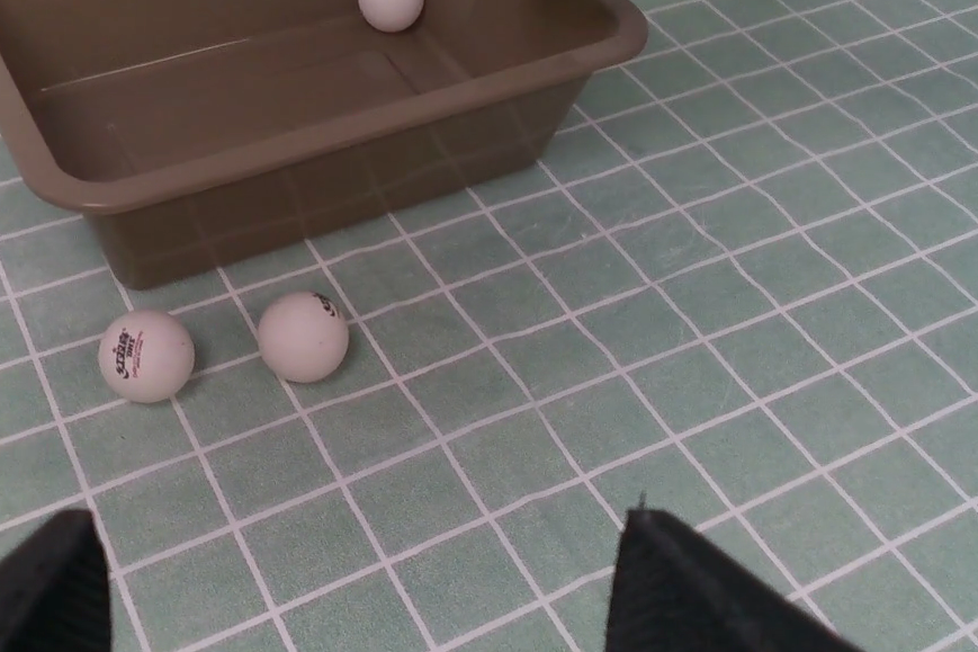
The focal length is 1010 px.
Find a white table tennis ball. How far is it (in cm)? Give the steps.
Pixel: (302, 323)
Edge pixels: (270, 305), (334, 369)
Size in the image = √((334 − 270)² + (369 − 305)²) = 91 px
Physical size ≈ 3.8 cm
Depth = focal length × physical size ÷ size in the image = 1010 × 3.8 ÷ 91 = 42.2 cm
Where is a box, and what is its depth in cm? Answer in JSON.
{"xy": [222, 118], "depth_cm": 56.6}
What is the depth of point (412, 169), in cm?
49.1
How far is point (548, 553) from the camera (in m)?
0.40
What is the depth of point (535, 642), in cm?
37.8
